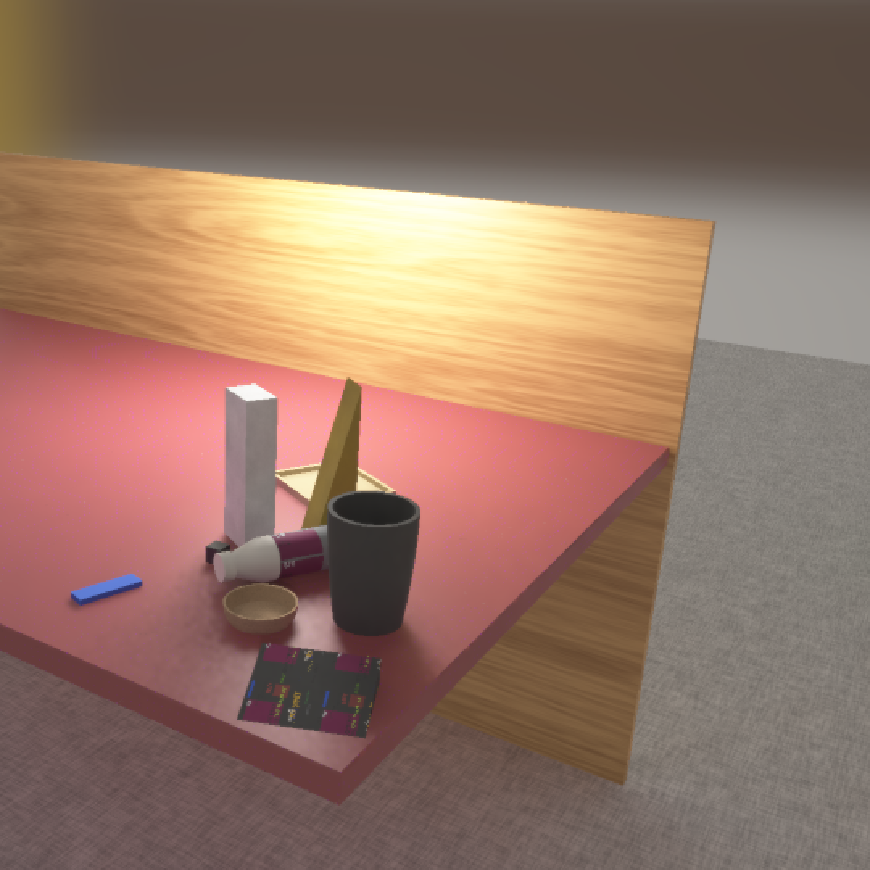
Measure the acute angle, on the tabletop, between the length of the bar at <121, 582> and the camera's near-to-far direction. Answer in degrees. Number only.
42
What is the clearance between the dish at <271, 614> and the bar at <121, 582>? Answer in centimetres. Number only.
10.1
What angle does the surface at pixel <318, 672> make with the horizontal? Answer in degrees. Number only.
16
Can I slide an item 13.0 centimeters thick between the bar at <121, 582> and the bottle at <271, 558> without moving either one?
No.
